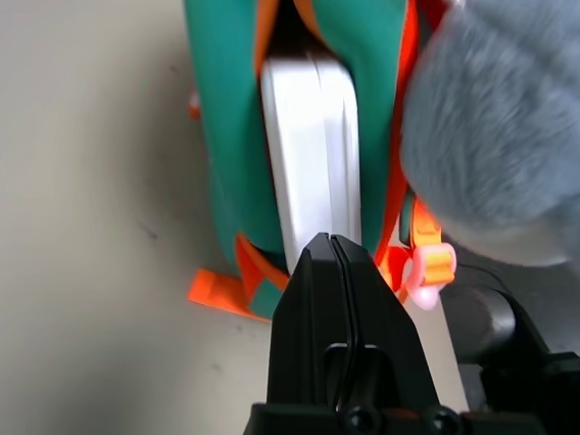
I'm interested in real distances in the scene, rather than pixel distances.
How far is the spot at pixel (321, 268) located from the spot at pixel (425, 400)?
approx 4.3 centimetres

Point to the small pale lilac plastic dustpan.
I don't see the small pale lilac plastic dustpan anywhere in the frame.

